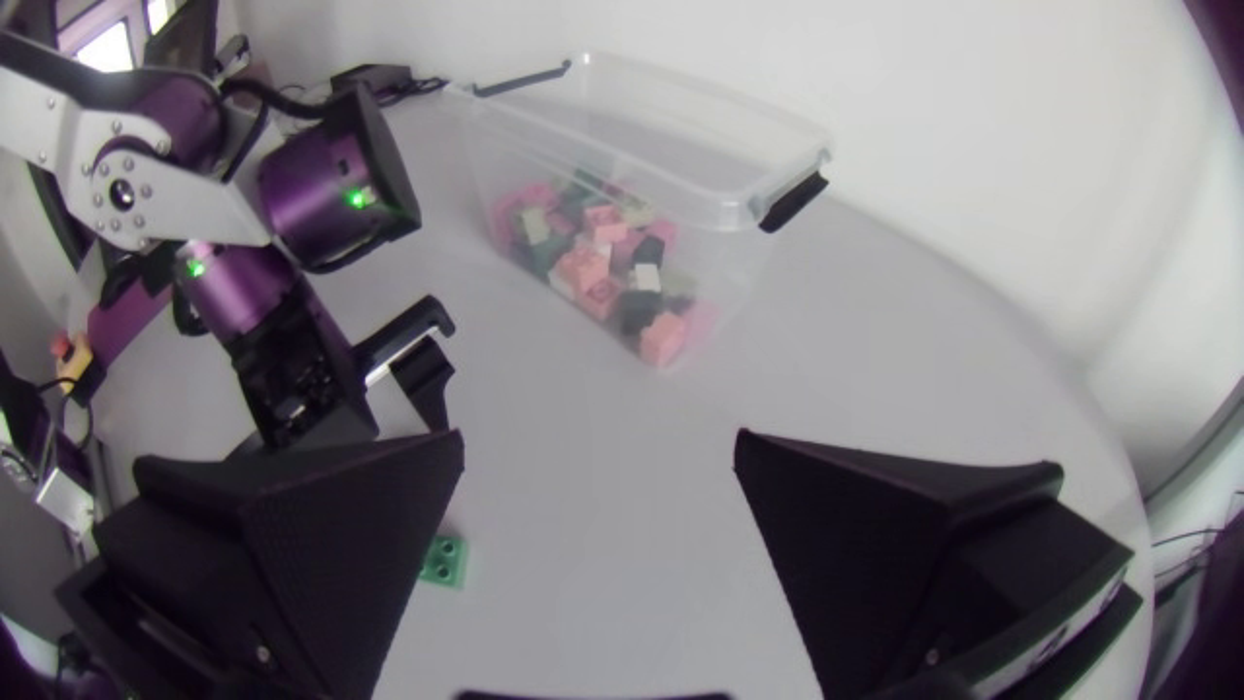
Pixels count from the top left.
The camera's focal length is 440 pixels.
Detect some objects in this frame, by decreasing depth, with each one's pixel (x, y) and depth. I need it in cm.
- pink toy brick: [502, 210]; 38.3 cm
- green toy brick: [543, 257]; 38.1 cm
- pink toy brick: [601, 298]; 35.2 cm
- pink toy brick: [582, 267]; 34.3 cm
- pink toy brick: [661, 339]; 32.1 cm
- pink toy brick: [543, 195]; 31.5 cm
- pink toy brick: [700, 317]; 30.6 cm
- pink toy brick: [621, 259]; 29.8 cm
- white toy brick: [644, 277]; 29.0 cm
- pink toy brick: [605, 224]; 28.4 cm
- green toy brick: [675, 282]; 26.9 cm
- green toy brick: [444, 562]; 22.3 cm
- clear plastic storage box: [648, 199]; 22.1 cm

